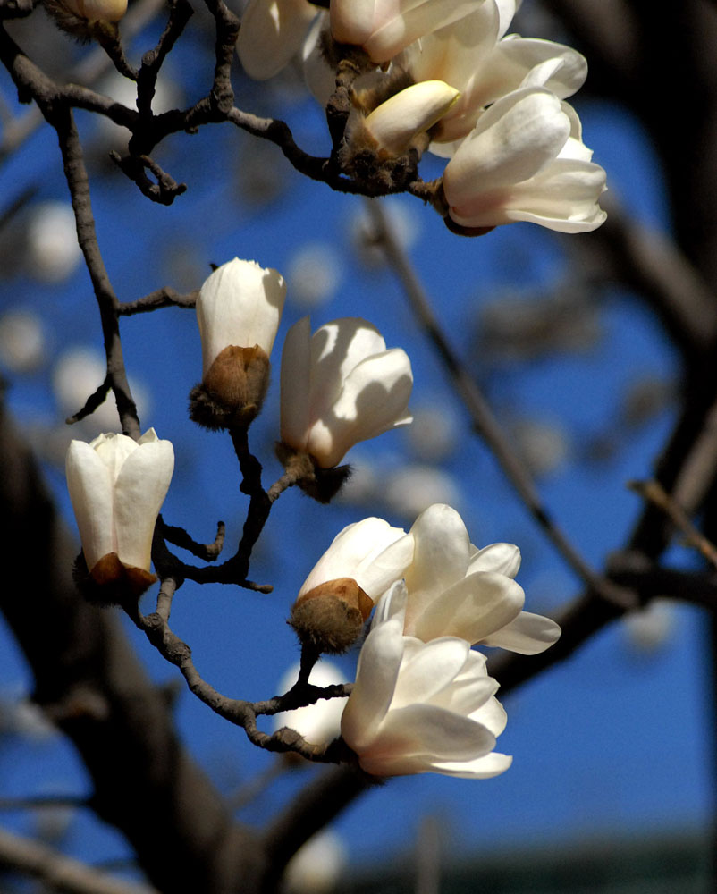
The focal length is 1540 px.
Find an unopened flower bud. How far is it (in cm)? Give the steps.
Position in the image: (236, 342)
Edges: (222, 426), (248, 262)
Apparent span = sqrt((248 - 222)^2 + (426 - 262)^2) = 166 px
True span ≈ 7.1 cm
Depth = focal length * true span / apparent span = 1540 * 7.1 / 166 = 65.9 cm
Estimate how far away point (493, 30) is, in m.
0.663
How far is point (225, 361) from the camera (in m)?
0.656
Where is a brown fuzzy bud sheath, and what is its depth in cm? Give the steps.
Position in the image: (231, 388)
Edges: (202, 425), (263, 349)
Apparent span = sqrt((263 - 202)^2 + (425 - 349)^2) = 97 px
True span ≈ 4.2 cm
Depth = focal length * true span / apparent span = 1540 * 4.2 / 97 = 66.7 cm
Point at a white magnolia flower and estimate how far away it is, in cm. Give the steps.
Position in the image: (464, 589)
Edges: (409, 535), (548, 646)
Apparent span = sqrt((548 - 409)^2 + (646 - 535)^2) = 178 px
True span ≈ 7.1 cm
Depth = focal length * true span / apparent span = 1540 * 7.1 / 178 = 61.4 cm
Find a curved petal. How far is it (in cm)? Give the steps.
Position in the image: (296, 384)
Edges: (293, 447), (299, 320)
Apparent span = sqrt((299 - 293)^2 + (447 - 320)^2) = 127 px
True span ≈ 5.6 cm
Depth = focal length * true span / apparent span = 1540 * 5.6 / 127 = 67.9 cm
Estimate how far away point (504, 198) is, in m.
0.657
